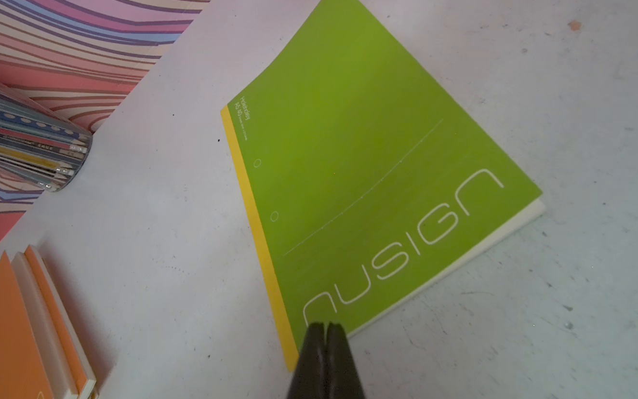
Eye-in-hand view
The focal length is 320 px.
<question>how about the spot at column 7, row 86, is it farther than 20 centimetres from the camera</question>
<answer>yes</answer>
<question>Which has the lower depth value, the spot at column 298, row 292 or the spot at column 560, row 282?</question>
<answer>the spot at column 560, row 282</answer>
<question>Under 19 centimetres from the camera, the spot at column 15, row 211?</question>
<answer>no</answer>
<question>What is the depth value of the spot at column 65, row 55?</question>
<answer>Approximately 38.8 centimetres.</answer>
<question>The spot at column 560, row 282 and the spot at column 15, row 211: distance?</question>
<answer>I get 63.0 centimetres.</answer>
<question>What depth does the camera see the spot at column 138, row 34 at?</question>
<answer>Estimated at 41.3 centimetres.</answer>
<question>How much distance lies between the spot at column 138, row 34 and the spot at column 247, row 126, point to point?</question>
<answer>About 27.5 centimetres apart.</answer>
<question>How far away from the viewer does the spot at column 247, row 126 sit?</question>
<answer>I'd estimate 26.8 centimetres.</answer>
